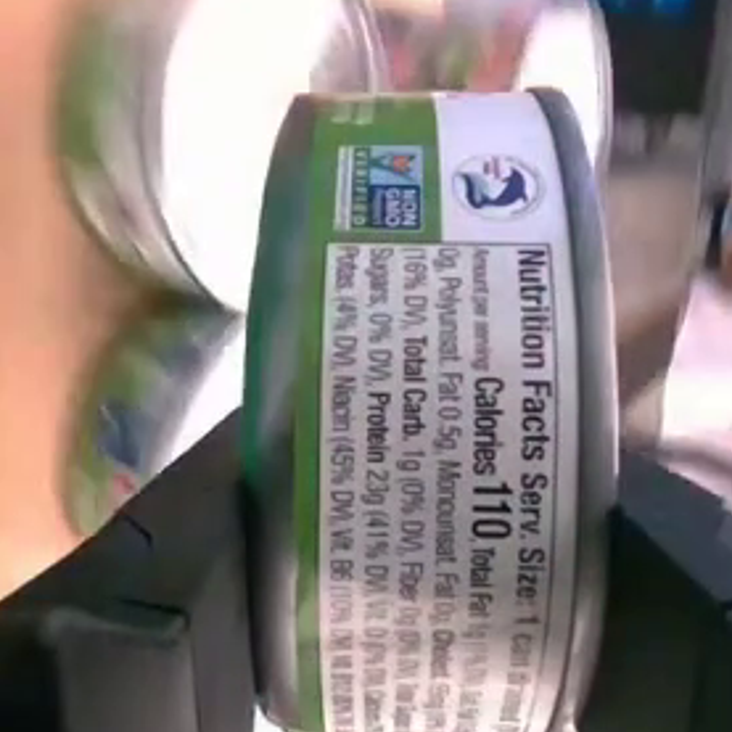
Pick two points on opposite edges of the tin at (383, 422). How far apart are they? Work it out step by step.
Actual size ≈ 3.3 cm
Edges: (255, 422), (614, 422)
Size in pixels = 614 - 255 = 359 px
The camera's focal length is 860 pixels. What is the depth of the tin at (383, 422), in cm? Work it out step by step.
Distance from the camera = focal length * actual size / size in pixels = 860 * 3.3 / 359 = 7.9 cm
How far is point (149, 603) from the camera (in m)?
0.061
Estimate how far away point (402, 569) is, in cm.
7.7
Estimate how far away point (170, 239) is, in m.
0.181
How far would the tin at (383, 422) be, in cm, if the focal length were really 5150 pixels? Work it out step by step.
Distance from the camera = focal length * actual size / size in pixels = 5150 * 3.3 / 359 = 47.3 cm
